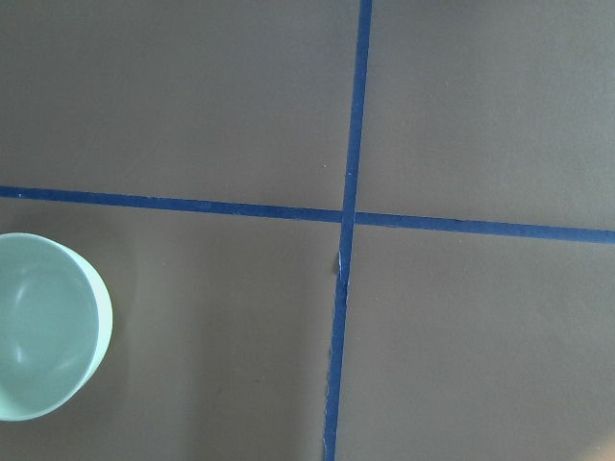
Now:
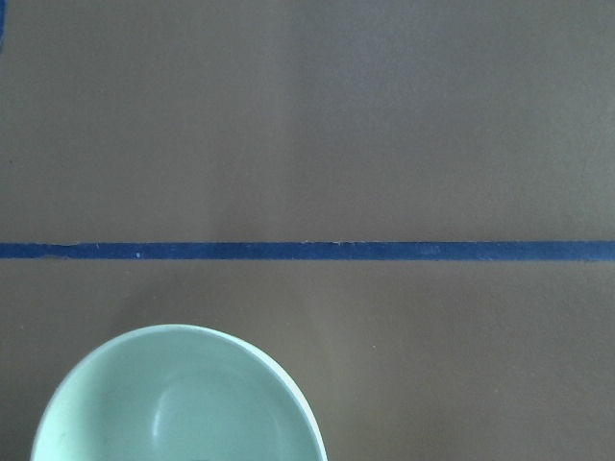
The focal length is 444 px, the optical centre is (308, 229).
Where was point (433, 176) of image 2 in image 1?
[212, 159]
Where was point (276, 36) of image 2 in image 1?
[125, 57]
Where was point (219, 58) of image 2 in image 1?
[86, 67]
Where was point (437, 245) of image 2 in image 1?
[209, 203]
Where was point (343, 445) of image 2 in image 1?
[138, 323]
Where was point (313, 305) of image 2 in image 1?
[129, 236]
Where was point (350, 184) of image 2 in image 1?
[161, 160]
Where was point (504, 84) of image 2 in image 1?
[261, 105]
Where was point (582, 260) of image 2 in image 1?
[292, 219]
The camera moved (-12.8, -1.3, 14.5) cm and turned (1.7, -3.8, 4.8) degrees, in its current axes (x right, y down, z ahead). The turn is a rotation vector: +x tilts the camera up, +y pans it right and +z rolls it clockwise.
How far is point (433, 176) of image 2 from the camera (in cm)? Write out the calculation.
Match in image 1: (212, 159)
Lens distortion: small
Without the rotation = (212, 159) rotated by (-1.7, 3.8, -4.8) degrees = (238, 180)
Shift in x = 238 - 433 = -195 px
Pixels from centre = 238 - 308 = -70 px
Depth = (focal length * move right - pixels from centre * move ahead) / shift = (444 * (-12.8) - (-70) * 14.5) / (-195) = (-5683.2 - (-1015)) / (-195) = -4668.2 / (-195) = 23.9 cm
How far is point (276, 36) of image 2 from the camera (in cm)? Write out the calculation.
Match in image 1: (125, 57)
Lens distortion: small
Without the rotation = (125, 57) rotated by (-1.7, 3.8, -4.8) degrees = (148, 90)
Shift in x = 148 - 276 = -128 px
Pixels from centre = 148 - 308 = -160 px
Depth = (focal length * move right - pixels from centre * move ahead) / shift = (444 * (-12.8) - (-160) * 14.5) / (-128) = (-5683.2 - (-2320)) / (-128) = -3363.2 / (-128) = 26.3 cm
